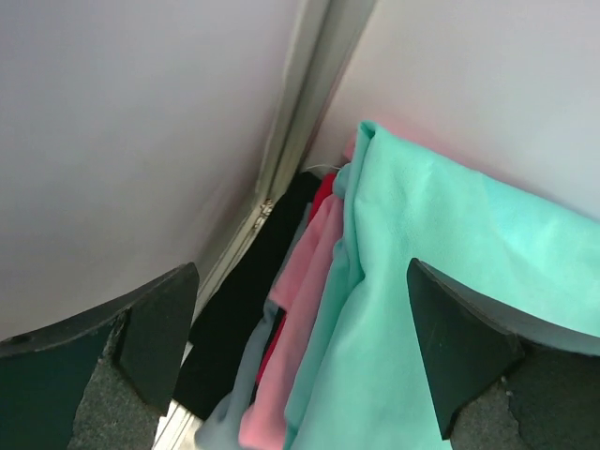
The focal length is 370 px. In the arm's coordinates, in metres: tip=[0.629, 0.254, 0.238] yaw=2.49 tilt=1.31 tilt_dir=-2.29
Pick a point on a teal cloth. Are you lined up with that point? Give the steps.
Teal cloth: pixel (519, 248)
Where the gripper would land if lowered vertically: (259, 329)
Gap right in the image ≈ 0.151 m
Gap up in the image ≈ 0.037 m
Image right, in the arm's axes = (cos(yaw), sin(yaw)) = (cos(2.49), sin(2.49)) = (-0.795, 0.606)
Image up, in the arm's axes = (-sin(yaw), cos(yaw)) = (-0.606, -0.795)
Move = gap right * image right + gap up * image up = 0.151 * (-0.795, 0.606) + 0.037 * (-0.606, -0.795) = (-0.142, 0.062) m
Goal = tip + move = (0.629, 0.254) + (-0.142, 0.062) = (0.487, 0.316) m
Length of the move = sqrt((-0.142)^2 + 0.062^2) = 0.155 m
Lined up (within 0.02 m)? 0.155 >= 0.02, so no
